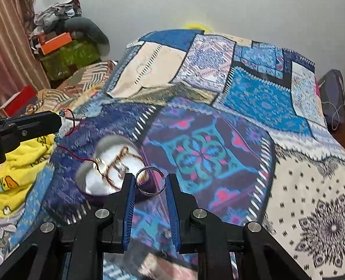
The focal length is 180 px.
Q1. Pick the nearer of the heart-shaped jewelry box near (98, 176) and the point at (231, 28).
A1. The heart-shaped jewelry box near (98, 176).

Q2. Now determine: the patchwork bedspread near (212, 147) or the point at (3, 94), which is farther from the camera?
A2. The point at (3, 94).

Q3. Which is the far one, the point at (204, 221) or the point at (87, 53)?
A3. The point at (87, 53).

